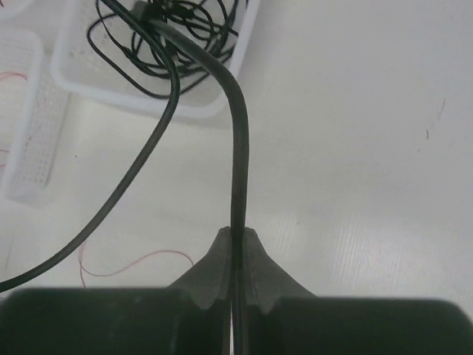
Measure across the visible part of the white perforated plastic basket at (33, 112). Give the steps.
Physical span: about 27.4 cm
Edges: (22, 30), (22, 200)
Span in the image = 200 - 30 = 170 px
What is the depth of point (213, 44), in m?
0.46
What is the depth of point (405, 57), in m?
0.42
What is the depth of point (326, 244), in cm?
42.6
